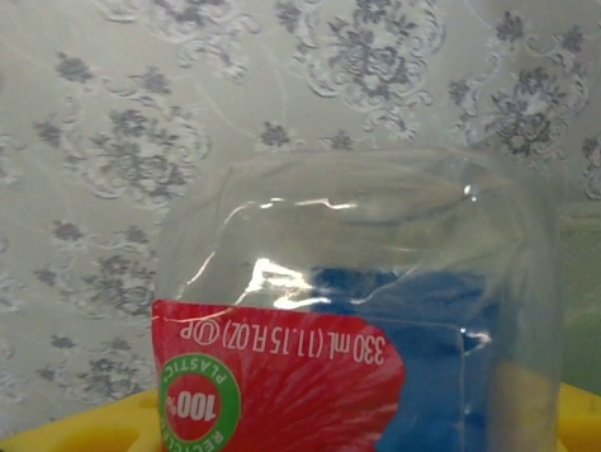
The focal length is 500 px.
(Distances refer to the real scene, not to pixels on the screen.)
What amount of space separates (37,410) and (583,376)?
1.098 feet

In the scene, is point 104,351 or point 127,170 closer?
point 127,170

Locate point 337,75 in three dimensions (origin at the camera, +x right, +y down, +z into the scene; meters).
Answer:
(0.017, -0.066, 0.216)

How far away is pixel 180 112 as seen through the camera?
0.725 feet

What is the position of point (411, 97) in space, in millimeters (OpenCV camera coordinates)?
(52, -60, 225)

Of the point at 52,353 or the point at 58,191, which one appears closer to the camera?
the point at 58,191

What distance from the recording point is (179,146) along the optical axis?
231 millimetres

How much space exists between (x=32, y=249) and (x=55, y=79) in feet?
0.314

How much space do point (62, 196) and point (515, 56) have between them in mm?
221

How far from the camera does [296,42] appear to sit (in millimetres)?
205

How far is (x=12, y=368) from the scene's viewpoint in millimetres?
315

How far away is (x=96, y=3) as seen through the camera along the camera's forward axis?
190mm

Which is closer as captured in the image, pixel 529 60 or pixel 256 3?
pixel 256 3

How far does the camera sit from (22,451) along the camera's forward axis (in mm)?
67

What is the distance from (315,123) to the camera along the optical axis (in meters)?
0.230

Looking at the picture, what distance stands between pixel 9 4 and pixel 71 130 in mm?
53

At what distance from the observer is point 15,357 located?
1.017ft
